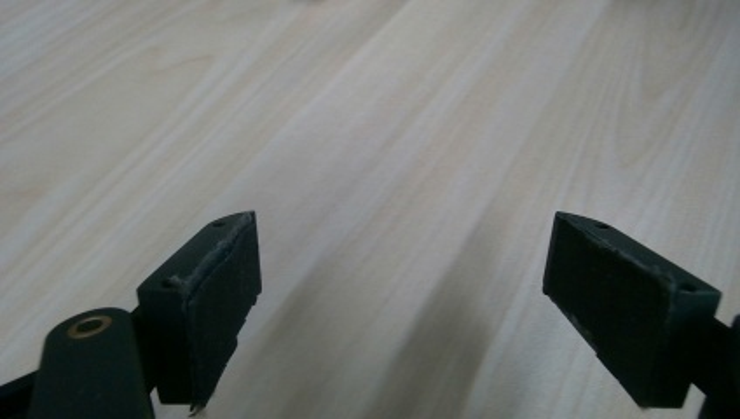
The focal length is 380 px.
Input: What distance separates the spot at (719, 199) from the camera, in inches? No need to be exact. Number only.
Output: 6
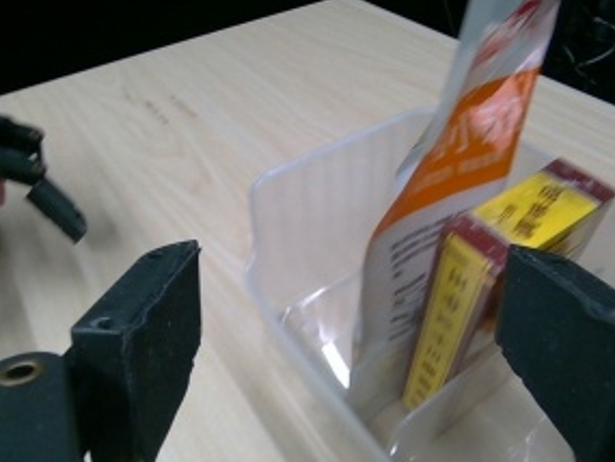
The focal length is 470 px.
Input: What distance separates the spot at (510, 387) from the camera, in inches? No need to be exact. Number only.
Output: 9
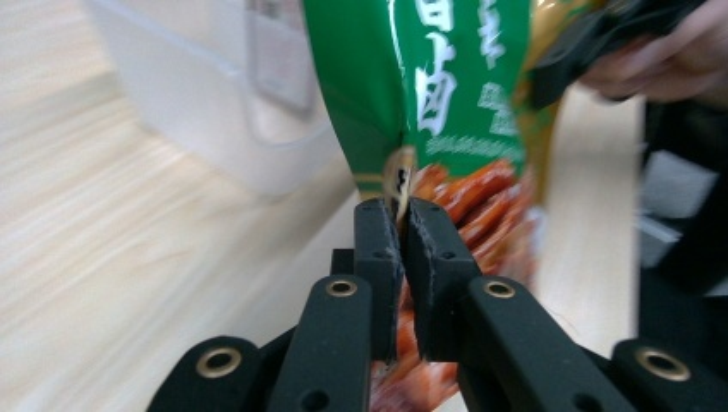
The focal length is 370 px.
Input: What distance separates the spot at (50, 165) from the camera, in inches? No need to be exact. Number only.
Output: 9
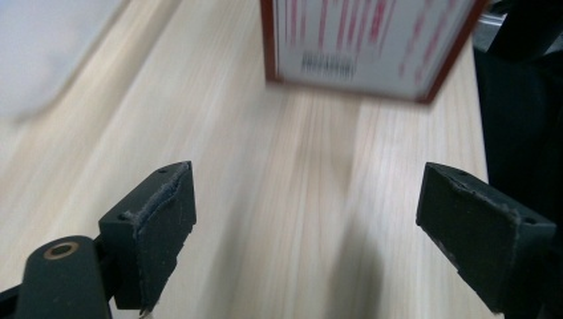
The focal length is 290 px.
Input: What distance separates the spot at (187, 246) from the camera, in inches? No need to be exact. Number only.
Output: 5
